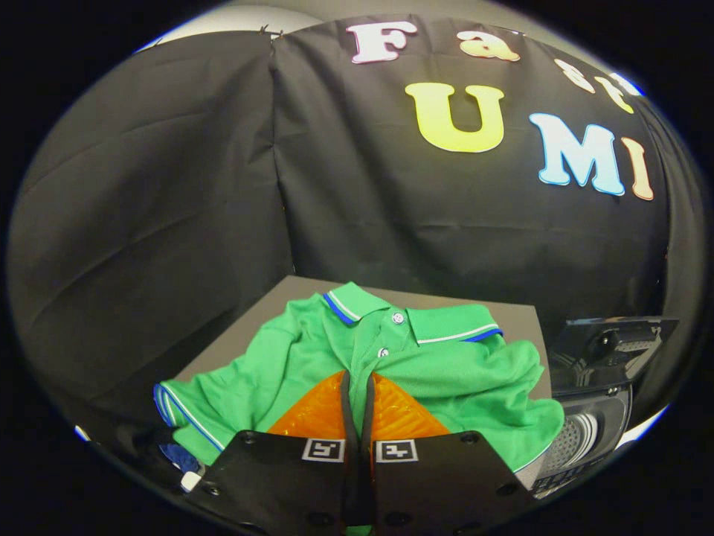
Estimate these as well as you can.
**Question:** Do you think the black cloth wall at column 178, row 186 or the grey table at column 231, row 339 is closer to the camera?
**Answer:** The grey table

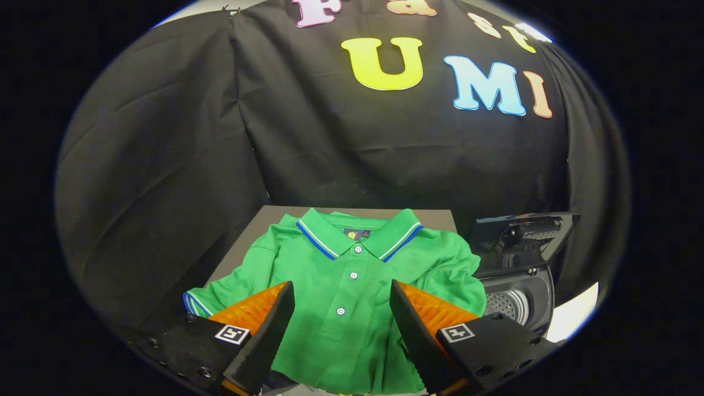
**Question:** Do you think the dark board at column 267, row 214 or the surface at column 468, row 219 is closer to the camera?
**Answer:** The dark board at column 267, row 214

